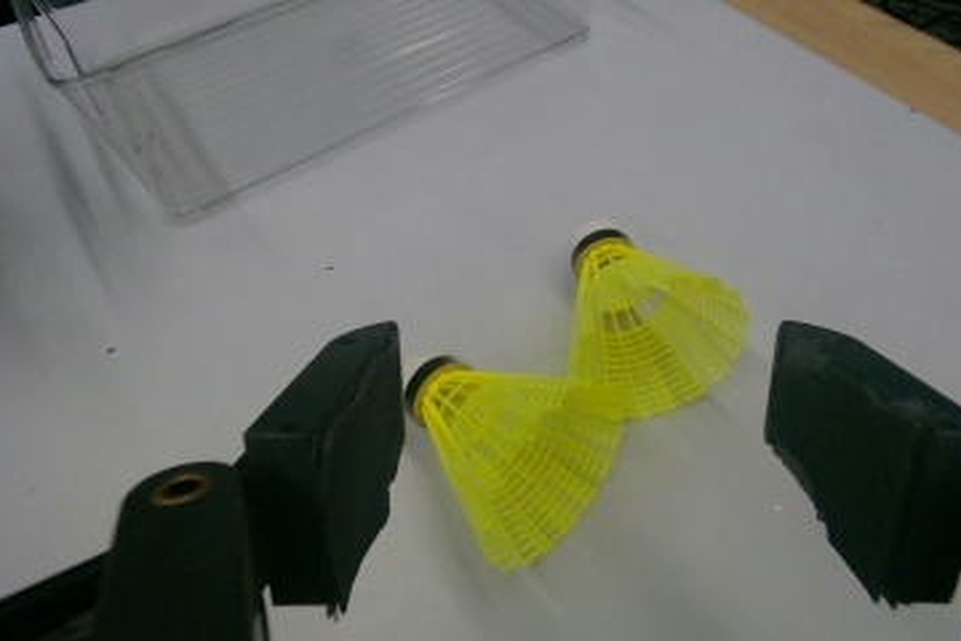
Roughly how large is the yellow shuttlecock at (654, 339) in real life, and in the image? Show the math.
Actual size ≈ 6.6 cm
Edge pixels: (576, 301), (725, 374)
Size in the image = √((725 - 576)² + (374 - 301)²) = 166 px
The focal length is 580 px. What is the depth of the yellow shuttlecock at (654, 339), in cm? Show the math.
Depth = focal length · actual size / size in the image = 580 · 6.6 / 166 = 23.1 cm
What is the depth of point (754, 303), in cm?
24.4
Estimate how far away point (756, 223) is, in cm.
26.7
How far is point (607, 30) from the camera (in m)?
0.35
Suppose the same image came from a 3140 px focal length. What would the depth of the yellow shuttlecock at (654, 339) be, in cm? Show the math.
Depth = focal length · actual size / size in the image = 3140 · 6.6 / 166 = 124.8 cm
